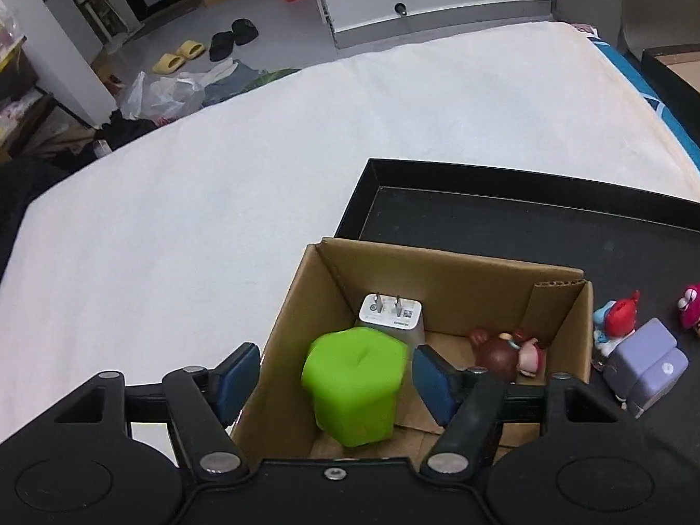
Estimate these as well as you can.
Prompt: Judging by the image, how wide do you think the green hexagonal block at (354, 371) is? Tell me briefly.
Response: 2.0 inches

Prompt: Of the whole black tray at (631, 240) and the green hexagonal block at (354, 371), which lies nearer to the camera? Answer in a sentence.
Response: The green hexagonal block is nearer the lens.

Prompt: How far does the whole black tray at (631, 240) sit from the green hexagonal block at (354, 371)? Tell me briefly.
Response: Just about 9.6 inches.

